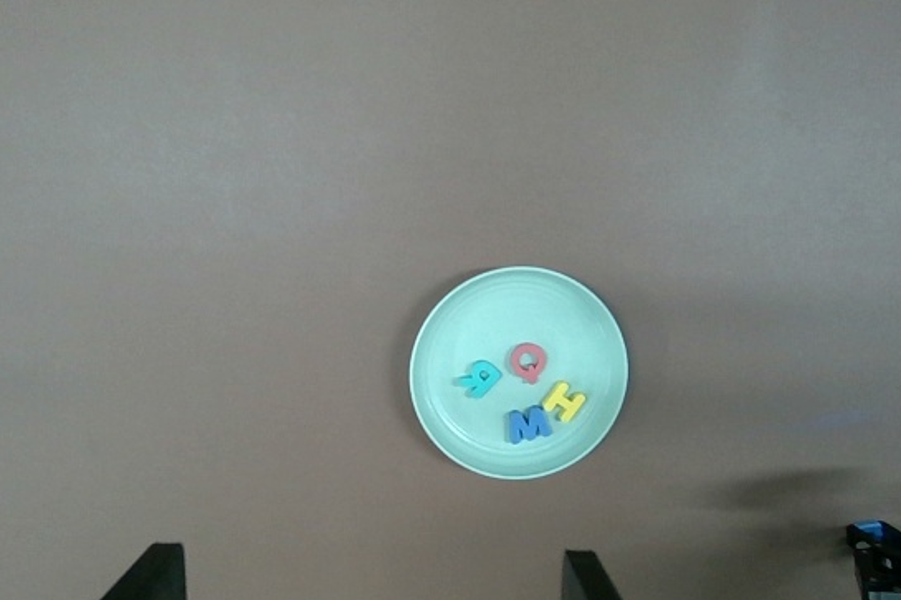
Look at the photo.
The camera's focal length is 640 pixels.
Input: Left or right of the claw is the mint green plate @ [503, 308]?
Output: Right.
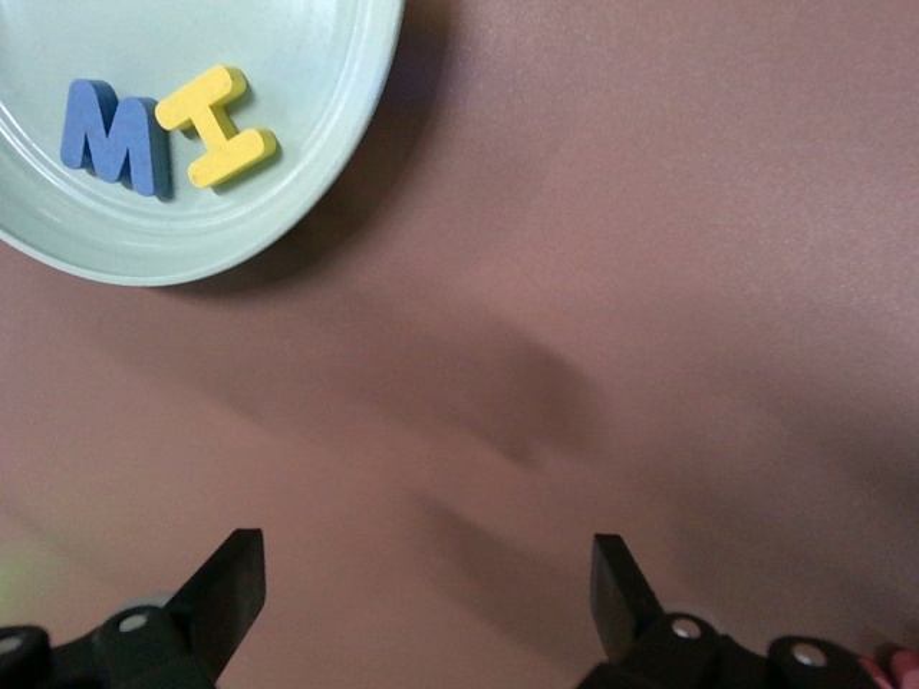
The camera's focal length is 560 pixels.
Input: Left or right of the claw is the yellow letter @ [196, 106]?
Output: Left.
